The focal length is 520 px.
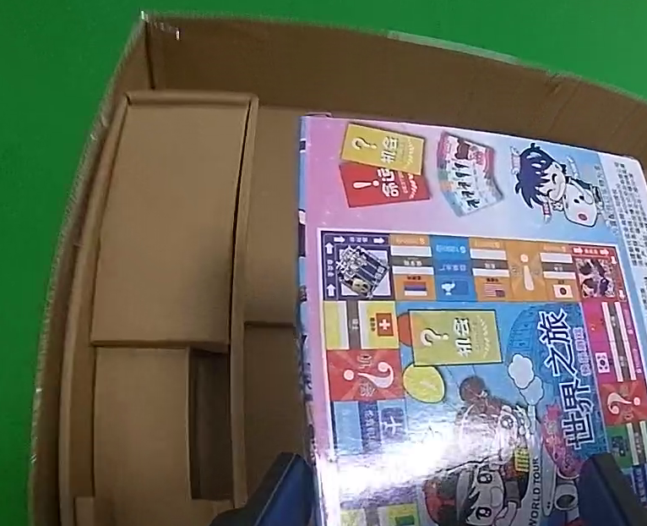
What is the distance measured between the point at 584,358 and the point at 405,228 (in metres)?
0.057

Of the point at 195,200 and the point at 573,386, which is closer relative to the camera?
the point at 573,386

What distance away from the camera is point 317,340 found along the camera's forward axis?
0.112 metres

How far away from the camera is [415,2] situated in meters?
0.474

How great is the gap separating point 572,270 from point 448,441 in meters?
0.060

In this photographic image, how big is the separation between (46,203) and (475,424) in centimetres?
31.1

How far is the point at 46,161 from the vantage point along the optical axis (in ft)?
1.077

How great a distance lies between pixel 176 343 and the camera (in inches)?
8.87

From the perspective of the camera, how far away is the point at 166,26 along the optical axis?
0.298m

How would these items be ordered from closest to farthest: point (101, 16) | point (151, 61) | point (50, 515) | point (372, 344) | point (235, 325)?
point (372, 344) < point (50, 515) < point (235, 325) < point (151, 61) < point (101, 16)

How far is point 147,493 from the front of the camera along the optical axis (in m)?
0.202

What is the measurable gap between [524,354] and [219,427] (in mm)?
155

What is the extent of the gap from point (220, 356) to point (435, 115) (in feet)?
0.768

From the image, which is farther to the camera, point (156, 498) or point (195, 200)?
point (195, 200)

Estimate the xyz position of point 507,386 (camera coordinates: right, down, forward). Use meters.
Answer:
(0.042, 0.029, 0.114)

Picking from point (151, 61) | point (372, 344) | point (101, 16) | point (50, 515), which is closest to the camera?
point (372, 344)

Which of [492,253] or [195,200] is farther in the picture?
[195,200]

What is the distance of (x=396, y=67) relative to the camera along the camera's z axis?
1.078 ft

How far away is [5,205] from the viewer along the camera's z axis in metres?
0.309

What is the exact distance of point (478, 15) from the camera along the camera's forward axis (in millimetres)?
482

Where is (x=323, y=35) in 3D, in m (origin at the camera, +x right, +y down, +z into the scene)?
(-0.006, -0.143, 0.309)

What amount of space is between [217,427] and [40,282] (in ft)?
0.505

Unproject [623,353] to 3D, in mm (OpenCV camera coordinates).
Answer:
(80, 24, 121)
